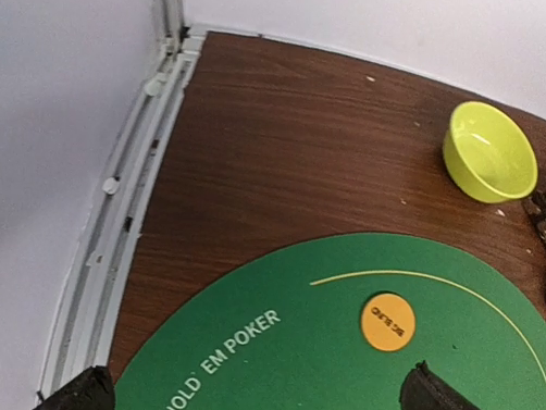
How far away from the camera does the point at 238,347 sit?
0.266m

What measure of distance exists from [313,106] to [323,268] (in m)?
0.173

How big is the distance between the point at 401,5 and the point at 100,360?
46.7 centimetres

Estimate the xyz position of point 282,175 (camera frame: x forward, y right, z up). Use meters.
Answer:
(0.335, 0.008, 0.027)

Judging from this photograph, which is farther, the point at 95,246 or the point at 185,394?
the point at 95,246

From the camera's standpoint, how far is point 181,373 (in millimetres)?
252

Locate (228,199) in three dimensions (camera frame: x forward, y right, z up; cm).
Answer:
(31.8, -3.8, 0.5)

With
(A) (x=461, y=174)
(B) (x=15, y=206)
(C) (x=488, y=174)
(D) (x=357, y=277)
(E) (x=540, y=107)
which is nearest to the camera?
(B) (x=15, y=206)

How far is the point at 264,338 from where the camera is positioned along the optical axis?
0.271 meters

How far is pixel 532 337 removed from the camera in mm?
295

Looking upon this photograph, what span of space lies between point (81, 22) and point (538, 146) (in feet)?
1.792

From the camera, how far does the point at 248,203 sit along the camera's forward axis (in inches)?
12.56

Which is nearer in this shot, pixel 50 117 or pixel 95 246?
pixel 50 117

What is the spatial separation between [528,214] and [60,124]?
480 millimetres

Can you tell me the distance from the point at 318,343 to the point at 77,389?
0.227 metres

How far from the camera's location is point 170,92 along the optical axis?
0.372 m

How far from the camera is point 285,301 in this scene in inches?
11.25

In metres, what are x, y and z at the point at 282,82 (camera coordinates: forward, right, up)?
(0.383, 0.011, 0.133)

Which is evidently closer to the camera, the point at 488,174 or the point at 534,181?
the point at 534,181

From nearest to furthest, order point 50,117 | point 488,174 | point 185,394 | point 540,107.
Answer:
point 50,117, point 185,394, point 488,174, point 540,107

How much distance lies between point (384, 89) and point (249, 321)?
297 millimetres

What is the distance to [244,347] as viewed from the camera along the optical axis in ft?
0.875

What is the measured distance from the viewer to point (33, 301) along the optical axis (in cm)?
23.8
